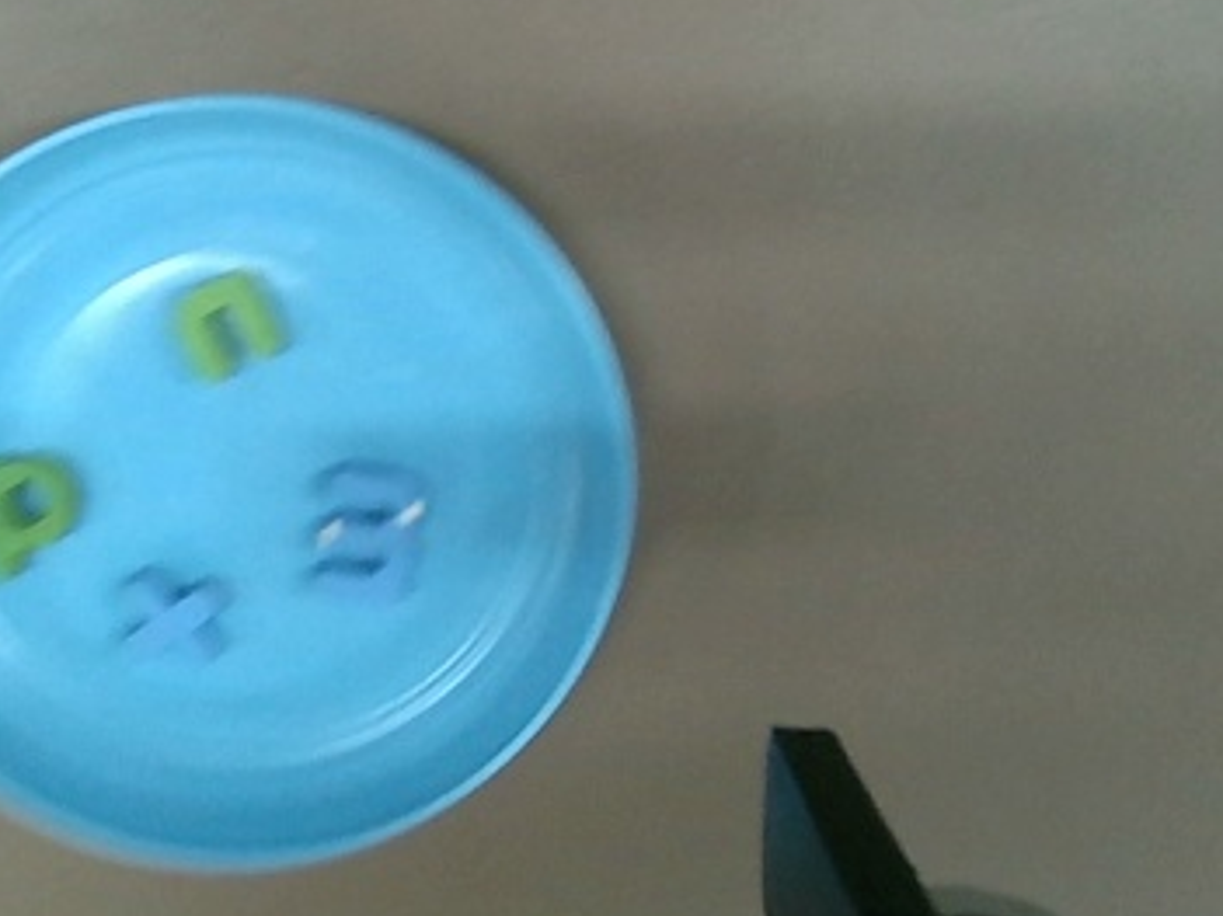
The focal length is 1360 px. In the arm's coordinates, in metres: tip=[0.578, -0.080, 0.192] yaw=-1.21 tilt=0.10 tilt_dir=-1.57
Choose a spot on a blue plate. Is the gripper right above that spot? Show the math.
Blue plate: pixel (26, 242)
Where the gripper would land: (346, 439)
Error right in the image ~ -0.079 m
Error up in the image ~ 0.054 m
Image right, in the arm's axes = (cos(yaw), sin(yaw)) = (cos(-1.21), sin(-1.21)) = (0.353, -0.936)
Image up, in the arm's axes = (-sin(yaw), cos(yaw)) = (0.936, 0.353)
Move = error right * image right + error up * image up = -0.079 * (0.353, -0.936) + 0.054 * (0.936, 0.353) = (0.023, 0.093) m
New position = tip + move = (0.578, -0.080) + (0.023, 0.093) = (0.601, 0.013) m
Distance to move = sqrt(0.023**2 + 0.093**2) = 0.096 m
Lined up (within 0.02 m)? 0.096 >= 0.02, so no
